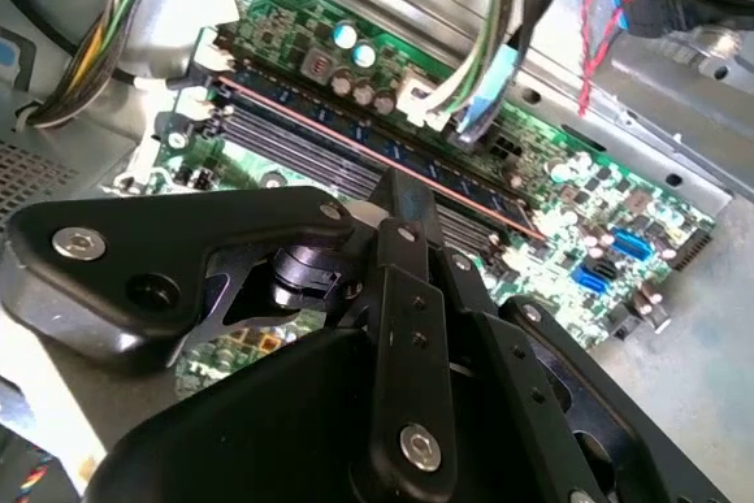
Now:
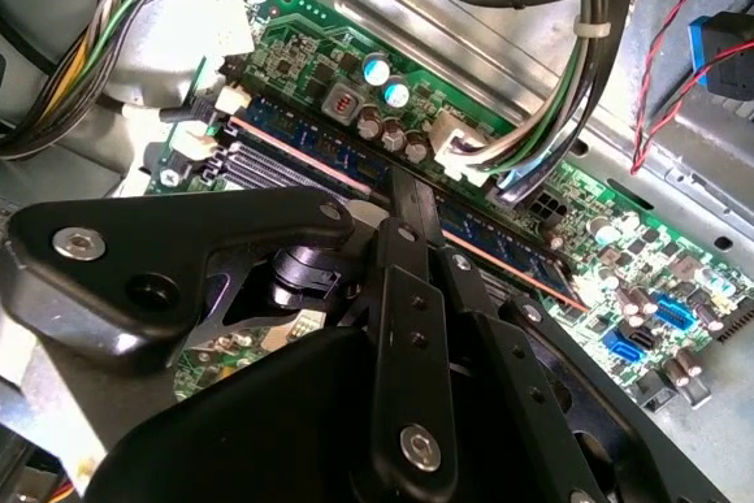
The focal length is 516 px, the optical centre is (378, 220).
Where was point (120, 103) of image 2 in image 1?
[132, 76]
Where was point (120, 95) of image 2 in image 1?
[132, 69]
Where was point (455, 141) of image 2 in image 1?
[415, 91]
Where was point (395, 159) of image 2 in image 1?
[367, 112]
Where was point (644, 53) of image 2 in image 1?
[580, 8]
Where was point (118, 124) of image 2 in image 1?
[132, 96]
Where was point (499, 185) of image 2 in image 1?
[457, 129]
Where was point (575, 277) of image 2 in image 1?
[535, 212]
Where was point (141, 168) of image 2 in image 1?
[152, 136]
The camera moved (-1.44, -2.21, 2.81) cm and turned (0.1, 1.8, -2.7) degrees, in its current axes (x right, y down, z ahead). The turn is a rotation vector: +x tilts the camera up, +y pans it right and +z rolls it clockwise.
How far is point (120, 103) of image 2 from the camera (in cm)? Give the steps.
Same point in image 1: (132, 76)
Lens distortion: small
Without the rotation = (132, 76) rotated by (-0.1, -1.8, 2.7) degrees = (119, 63)
Shift in y = 63 − 103 = -40 px
Pixels from centre = 63 − 220 = -157 px
Depth = (focal length × move down − pixels from centre × move ahead) ÷ shift = (516 × (-2.21) − (-157) × 2.81) ÷ (-40) = (-1140.36 − (-441.17)) ÷ (-40) = -699.19 ÷ (-40) = 17.5 cm
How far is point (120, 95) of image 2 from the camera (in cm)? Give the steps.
Same point in image 1: (132, 69)
Lens distortion: small
Without the rotation = (132, 69) rotated by (-0.1, -1.8, 2.7) degrees = (119, 56)
Shift in y = 56 − 95 = -39 px
Pixels from centre = 56 − 220 = -164 px
Depth = (focal length × move down − pixels from centre × move ahead) ÷ shift = (516 × (-2.21) − (-164) × 2.81) ÷ (-39) = (-1140.36 − (-460.84)) ÷ (-39) = -679.52 ÷ (-39) = 17.4 cm
